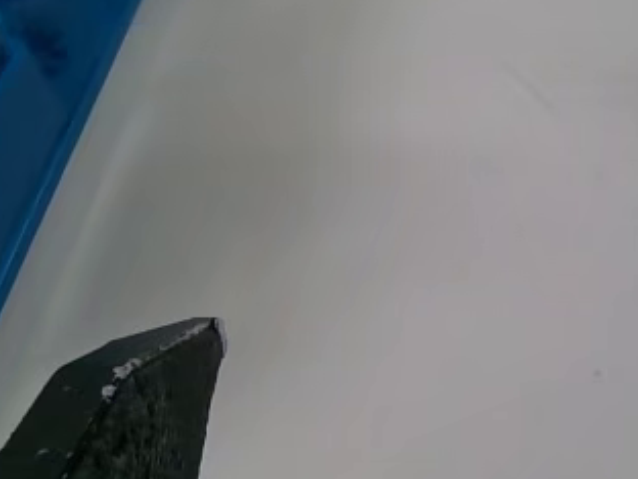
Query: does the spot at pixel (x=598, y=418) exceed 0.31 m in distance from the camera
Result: No.
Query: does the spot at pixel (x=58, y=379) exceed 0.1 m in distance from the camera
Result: No.
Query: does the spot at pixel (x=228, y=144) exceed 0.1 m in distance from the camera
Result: Yes.
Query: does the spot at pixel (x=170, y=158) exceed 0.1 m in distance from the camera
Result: Yes.
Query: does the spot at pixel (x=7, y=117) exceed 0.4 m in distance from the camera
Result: No.
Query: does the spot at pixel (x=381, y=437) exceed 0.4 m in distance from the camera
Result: No.
